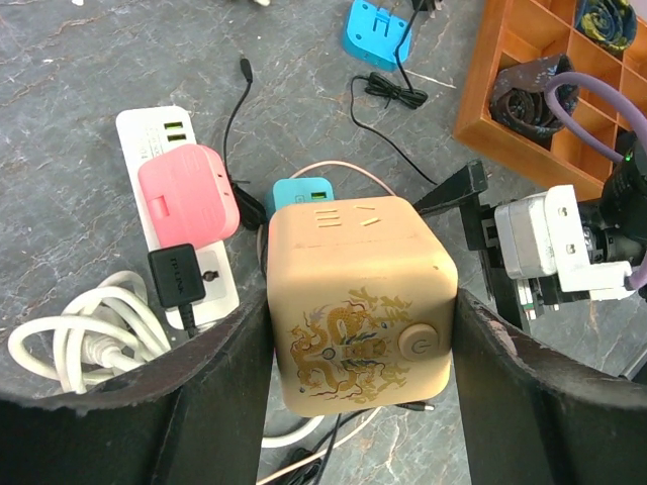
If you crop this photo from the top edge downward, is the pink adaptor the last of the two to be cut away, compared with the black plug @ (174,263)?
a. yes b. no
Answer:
b. no
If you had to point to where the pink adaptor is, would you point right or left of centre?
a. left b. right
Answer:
a. left
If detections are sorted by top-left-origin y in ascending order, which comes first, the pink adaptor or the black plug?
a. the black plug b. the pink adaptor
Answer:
b. the pink adaptor
